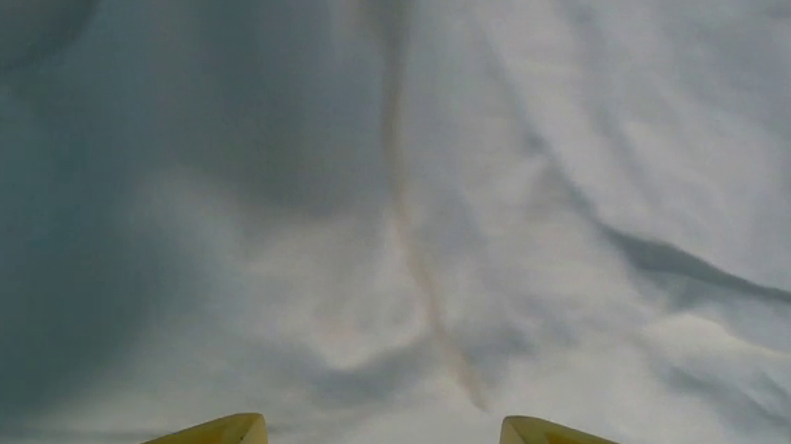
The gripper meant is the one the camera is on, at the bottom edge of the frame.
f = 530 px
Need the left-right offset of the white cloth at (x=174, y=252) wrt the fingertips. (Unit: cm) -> 4.7 cm to the left, approximately.
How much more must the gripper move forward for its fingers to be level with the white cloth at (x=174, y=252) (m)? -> 0.038 m forward.
